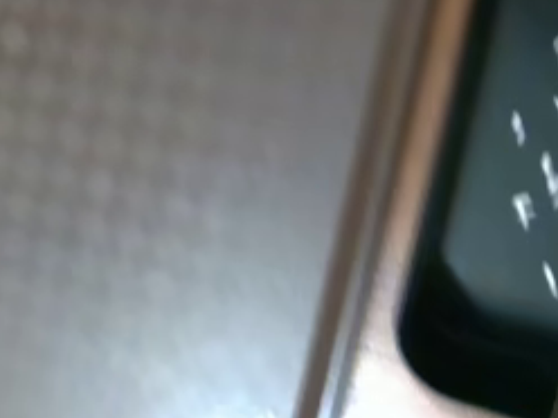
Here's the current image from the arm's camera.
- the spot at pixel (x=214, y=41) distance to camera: 285 mm.
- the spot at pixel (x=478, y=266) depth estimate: 272 mm.
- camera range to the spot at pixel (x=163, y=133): 294 mm.
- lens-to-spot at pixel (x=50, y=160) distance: 307 mm.
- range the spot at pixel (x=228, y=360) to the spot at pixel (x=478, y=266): 103 mm.
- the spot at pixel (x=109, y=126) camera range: 299 mm.
